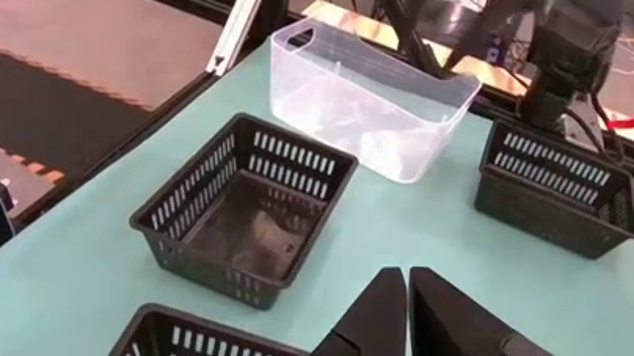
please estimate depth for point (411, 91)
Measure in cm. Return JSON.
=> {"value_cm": 60.2}
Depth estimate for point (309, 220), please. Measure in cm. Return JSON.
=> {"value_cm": 43.7}
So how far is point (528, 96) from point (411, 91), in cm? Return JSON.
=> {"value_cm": 14.5}
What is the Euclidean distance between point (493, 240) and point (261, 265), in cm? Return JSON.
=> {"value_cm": 22.0}
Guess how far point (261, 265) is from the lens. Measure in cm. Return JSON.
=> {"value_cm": 39.1}
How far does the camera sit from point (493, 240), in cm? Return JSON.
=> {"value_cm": 46.4}
